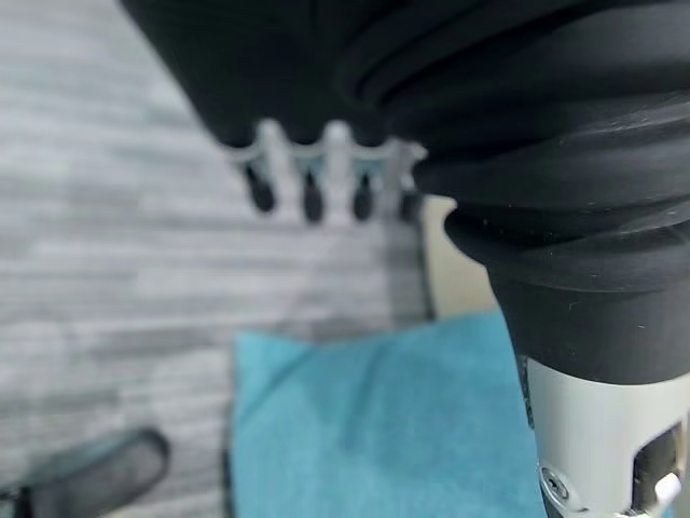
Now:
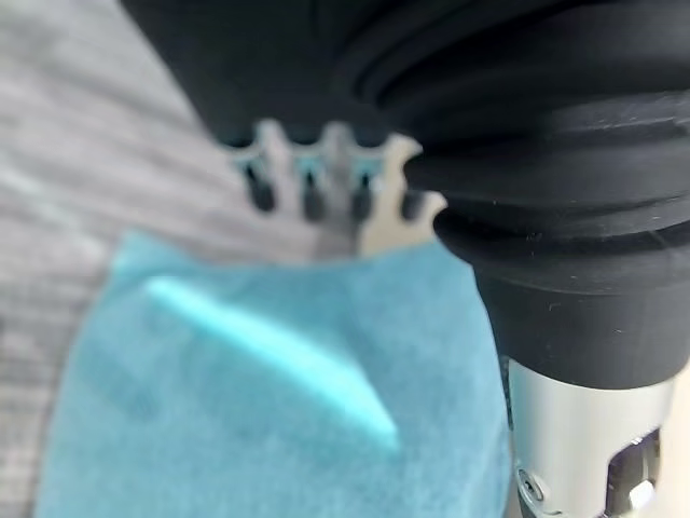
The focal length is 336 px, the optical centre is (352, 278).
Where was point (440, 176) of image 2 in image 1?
on the gripper
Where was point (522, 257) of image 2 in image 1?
on the gripper
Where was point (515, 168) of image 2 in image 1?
on the gripper
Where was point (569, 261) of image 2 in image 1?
on the gripper
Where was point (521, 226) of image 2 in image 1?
on the gripper
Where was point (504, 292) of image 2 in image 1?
on the gripper
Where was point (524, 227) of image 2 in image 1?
on the gripper
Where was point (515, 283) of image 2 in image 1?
on the gripper
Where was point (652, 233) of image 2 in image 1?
on the gripper
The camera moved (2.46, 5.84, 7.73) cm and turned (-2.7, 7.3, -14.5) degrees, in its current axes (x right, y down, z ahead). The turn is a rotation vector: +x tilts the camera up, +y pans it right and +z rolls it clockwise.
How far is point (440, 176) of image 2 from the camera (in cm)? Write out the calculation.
Same point in image 1: it moves with the camera, so can't triangulate
Estimated depth ≈ 6.9 cm
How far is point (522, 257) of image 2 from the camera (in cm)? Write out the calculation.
Same point in image 1: it moves with the camera, so can't triangulate
Estimated depth ≈ 6.6 cm
